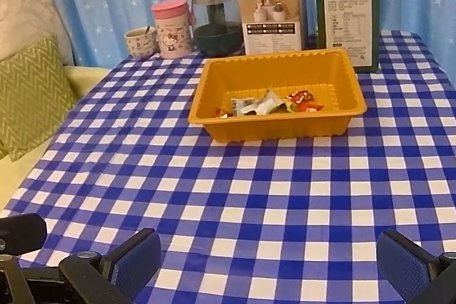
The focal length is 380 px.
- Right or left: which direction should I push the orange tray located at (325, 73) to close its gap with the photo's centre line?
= left
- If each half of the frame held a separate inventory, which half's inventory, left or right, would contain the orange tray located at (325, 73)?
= right
